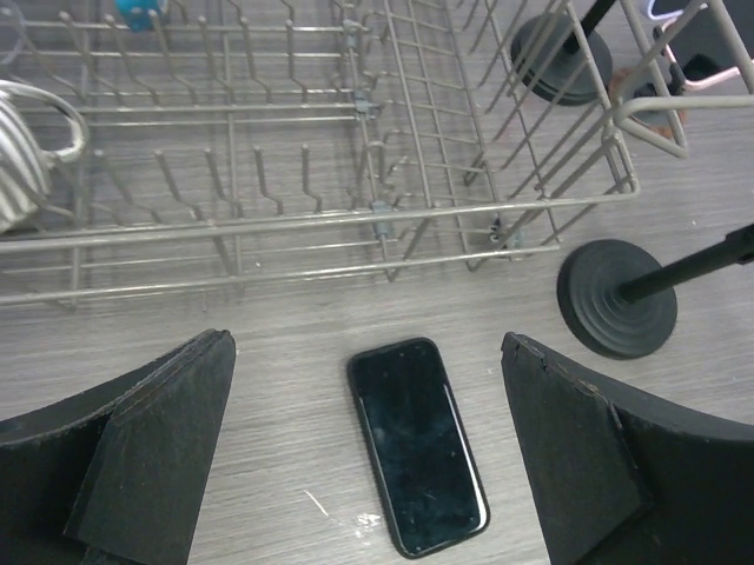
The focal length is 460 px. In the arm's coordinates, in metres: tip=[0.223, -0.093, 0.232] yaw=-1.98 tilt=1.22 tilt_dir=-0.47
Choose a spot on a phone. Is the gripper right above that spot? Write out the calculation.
Phone: at (432, 497)
Where the gripper would land: (320, 403)
Gap right in the picture ≈ 0.082 m
Gap up in the picture ≈ -0.067 m
Picture right, in the arm's axes = (cos(yaw), sin(yaw)) = (cos(-1.98), sin(-1.98)) = (-0.398, -0.917)
Picture up, in the arm's axes = (-sin(yaw), cos(yaw)) = (0.917, -0.398)
Move = gap right × picture right + gap up × picture up = 0.082 × (-0.398, -0.917) + (-0.067) × (0.917, -0.398) = (-0.094, -0.049) m
Goal = tip + move = (0.223, -0.093) + (-0.094, -0.049) = (0.129, -0.142) m
Length of the move = √((-0.094)² + (-0.049)²) = 0.106 m
Lined up (within 0.02 m)? 0.106 ≥ 0.02, so no
